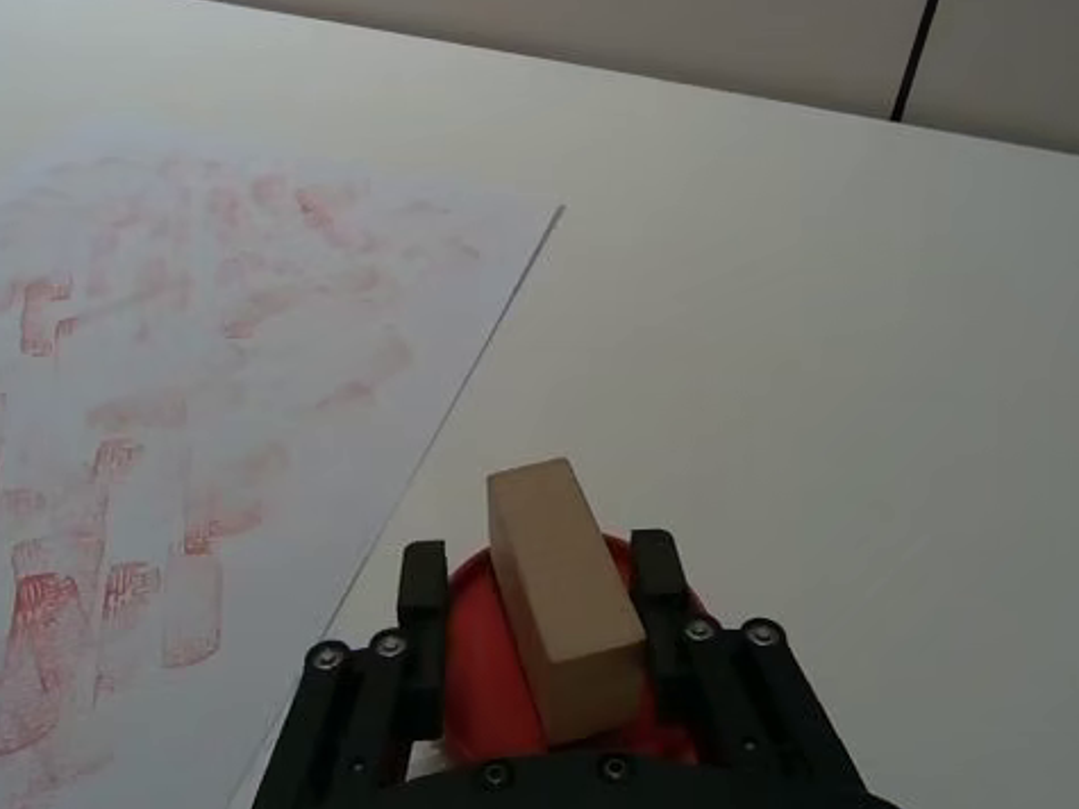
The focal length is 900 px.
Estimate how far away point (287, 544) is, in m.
0.21
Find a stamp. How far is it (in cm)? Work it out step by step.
Position in the image: (564, 569)
Edges: (522, 466), (610, 729)
Size in the image = sqrt((610 - 522)^2 + (729 - 466)^2) = 277 px
Physical size ≈ 4.8 cm
Depth = focal length * physical size / size in the image = 900 * 4.8 / 277 = 15.6 cm
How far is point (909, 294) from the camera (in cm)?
29.2
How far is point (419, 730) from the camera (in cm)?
14.3
